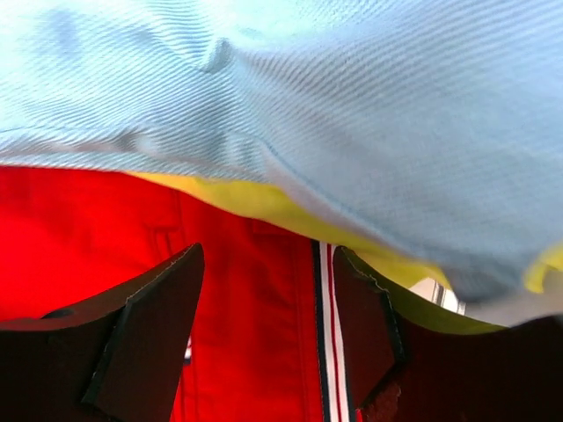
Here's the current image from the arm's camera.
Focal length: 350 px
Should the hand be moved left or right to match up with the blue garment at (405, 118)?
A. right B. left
A

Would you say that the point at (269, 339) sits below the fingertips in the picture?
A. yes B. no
A

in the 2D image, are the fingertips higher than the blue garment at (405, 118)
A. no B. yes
A

